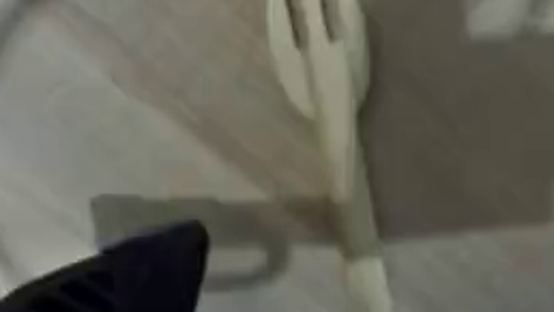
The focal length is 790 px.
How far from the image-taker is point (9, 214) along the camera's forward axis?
0.23 m

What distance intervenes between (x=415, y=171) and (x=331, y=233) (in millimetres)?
30

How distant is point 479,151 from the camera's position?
21.3 cm

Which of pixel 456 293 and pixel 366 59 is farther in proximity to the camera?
pixel 456 293

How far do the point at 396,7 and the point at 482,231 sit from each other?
7.0 cm

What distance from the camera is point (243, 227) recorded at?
22.5 centimetres

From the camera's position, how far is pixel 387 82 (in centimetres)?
20.8

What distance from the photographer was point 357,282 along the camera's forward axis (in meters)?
0.22

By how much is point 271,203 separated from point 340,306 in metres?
0.04

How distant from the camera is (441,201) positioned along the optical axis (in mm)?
219

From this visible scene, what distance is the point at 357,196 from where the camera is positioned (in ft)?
0.70

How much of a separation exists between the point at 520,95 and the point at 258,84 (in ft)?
0.23

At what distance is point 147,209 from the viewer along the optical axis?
0.22 m

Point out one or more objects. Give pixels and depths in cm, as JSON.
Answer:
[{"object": "wooden fork", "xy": [338, 91], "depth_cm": 20.2}]

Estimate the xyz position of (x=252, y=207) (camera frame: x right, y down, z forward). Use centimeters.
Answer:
(-0.6, 1.4, 22.3)

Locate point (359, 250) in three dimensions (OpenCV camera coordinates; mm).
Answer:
(23, 27, 219)
